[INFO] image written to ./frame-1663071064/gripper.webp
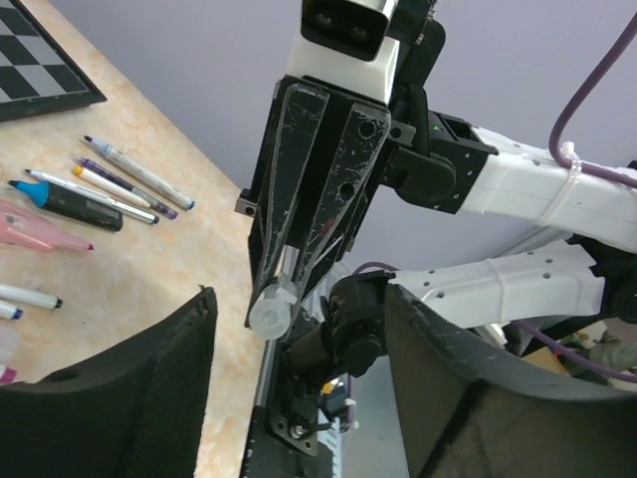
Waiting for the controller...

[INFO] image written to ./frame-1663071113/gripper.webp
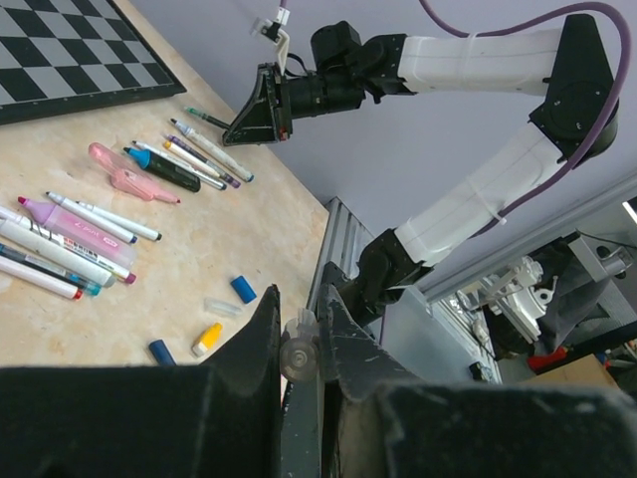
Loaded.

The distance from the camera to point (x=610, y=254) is 97 cm.
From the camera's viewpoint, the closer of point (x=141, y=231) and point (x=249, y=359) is point (x=249, y=359).
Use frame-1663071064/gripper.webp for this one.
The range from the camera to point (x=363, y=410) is 58 cm.
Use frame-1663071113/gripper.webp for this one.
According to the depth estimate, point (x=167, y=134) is 54 cm from the camera.
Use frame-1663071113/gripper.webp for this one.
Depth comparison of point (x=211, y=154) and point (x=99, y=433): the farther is point (x=211, y=154).
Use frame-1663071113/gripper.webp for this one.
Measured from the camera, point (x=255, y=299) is 50 cm away.
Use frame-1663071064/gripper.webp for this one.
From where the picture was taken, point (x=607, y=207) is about 36 cm away.
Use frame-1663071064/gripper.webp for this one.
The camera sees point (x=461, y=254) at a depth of 79 cm.
